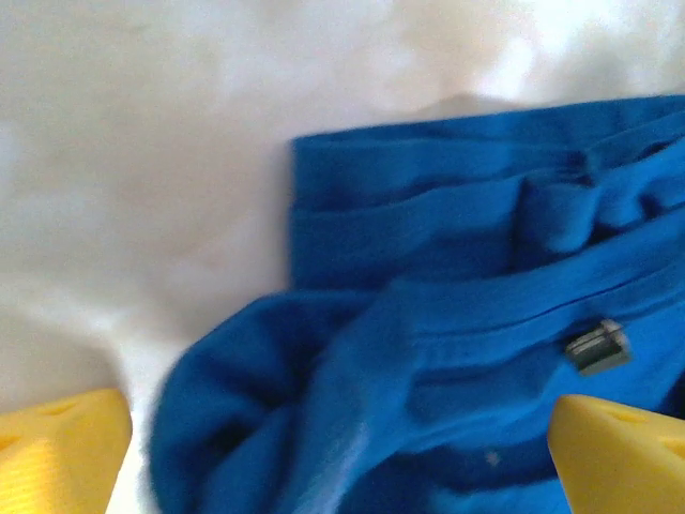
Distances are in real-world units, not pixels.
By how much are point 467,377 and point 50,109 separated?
0.111 meters

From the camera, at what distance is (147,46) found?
0.272 feet

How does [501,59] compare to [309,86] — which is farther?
[501,59]

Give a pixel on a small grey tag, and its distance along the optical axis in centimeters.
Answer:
[596, 347], 12.2 centimeters

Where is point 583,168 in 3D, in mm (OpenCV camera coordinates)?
(77, -28, 129)

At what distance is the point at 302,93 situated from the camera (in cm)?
9.8

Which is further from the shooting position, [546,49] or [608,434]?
[546,49]

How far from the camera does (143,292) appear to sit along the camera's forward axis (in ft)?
0.305

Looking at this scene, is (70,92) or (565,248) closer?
(70,92)

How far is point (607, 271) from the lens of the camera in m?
0.126

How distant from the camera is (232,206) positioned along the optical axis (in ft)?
0.319

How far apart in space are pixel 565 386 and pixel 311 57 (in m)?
0.118

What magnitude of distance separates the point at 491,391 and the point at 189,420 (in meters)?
0.076

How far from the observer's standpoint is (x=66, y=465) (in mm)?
74

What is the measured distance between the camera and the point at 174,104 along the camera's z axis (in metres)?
0.087

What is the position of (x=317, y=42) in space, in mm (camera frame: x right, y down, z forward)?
(-4, -51, 97)

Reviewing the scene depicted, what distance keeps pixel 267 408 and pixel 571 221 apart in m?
0.096

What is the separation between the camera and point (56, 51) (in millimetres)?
77
